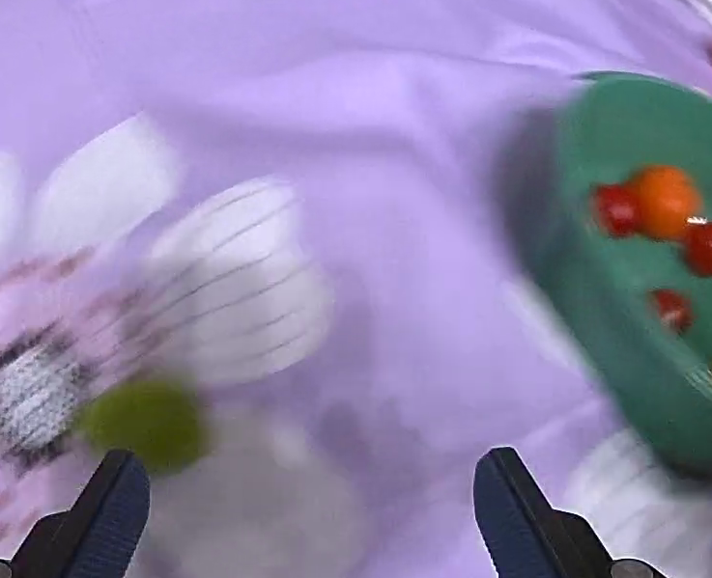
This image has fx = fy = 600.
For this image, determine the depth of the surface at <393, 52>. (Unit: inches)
12.9in

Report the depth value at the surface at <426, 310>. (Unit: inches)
9.2in

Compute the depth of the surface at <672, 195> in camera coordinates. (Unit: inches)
11.6in

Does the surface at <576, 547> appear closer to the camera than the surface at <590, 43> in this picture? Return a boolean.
true

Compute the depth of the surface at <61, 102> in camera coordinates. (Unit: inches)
10.4in

